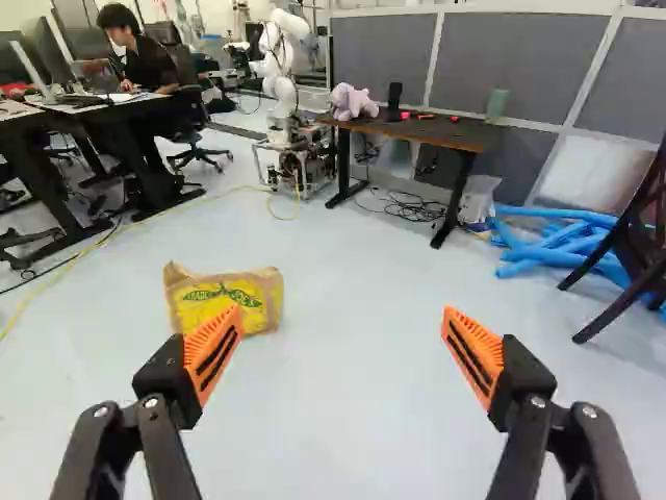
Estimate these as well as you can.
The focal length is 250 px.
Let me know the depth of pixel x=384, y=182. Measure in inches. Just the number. 82.6
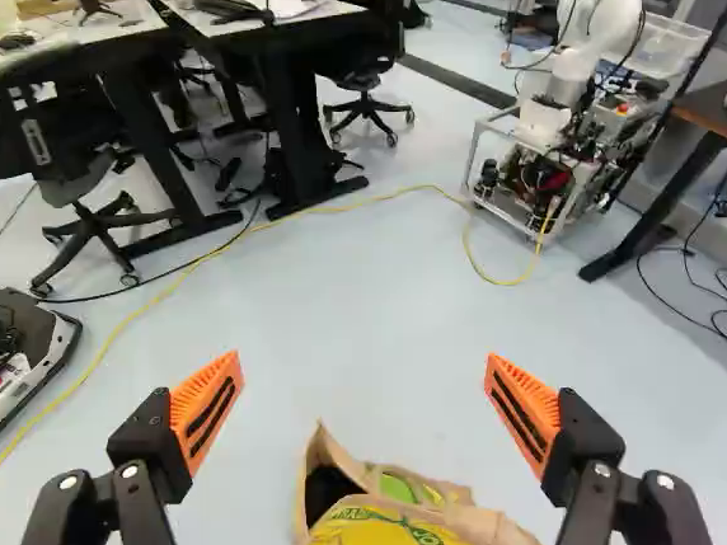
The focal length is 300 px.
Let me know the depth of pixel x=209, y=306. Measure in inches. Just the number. 46.9
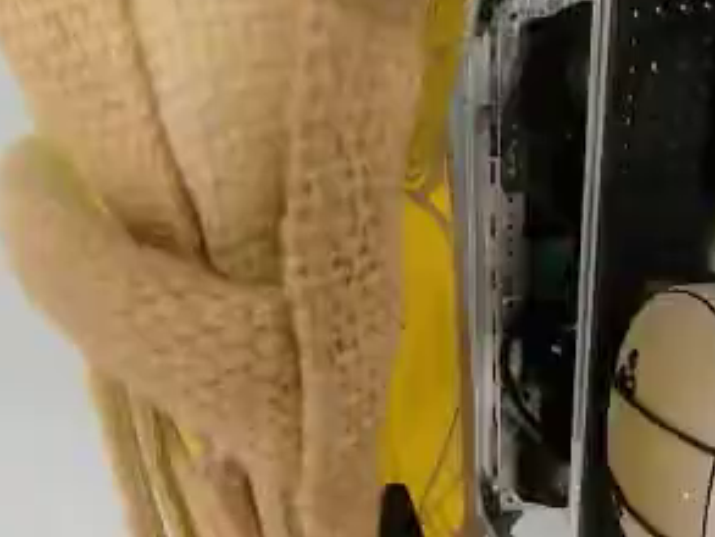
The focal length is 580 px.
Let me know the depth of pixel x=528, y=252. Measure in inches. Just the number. 23.0
